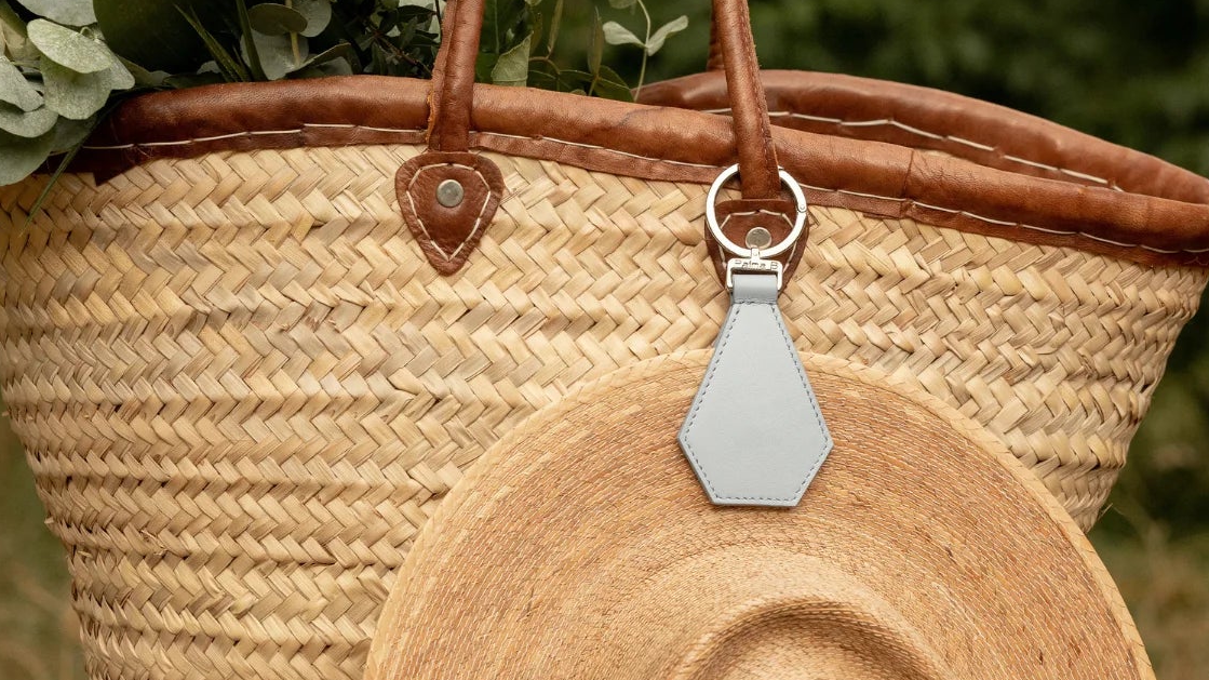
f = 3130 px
straight-line distance the straw basket bag near (465, 309) to the light blue leather hat clip near (754, 378) (m):
0.1
the leather trim on basket near (696, 138) depth estimate (m):
1.2
